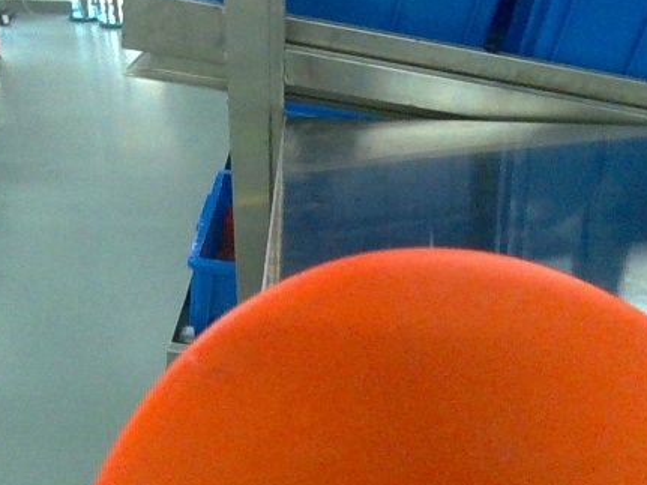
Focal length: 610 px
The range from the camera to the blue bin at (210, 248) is 1.039 m.
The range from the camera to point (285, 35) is 0.727 m.
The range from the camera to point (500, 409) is 0.064 m.
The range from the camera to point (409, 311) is 0.069 m.
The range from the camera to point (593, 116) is 0.753 m.
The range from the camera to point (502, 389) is 0.065 m.
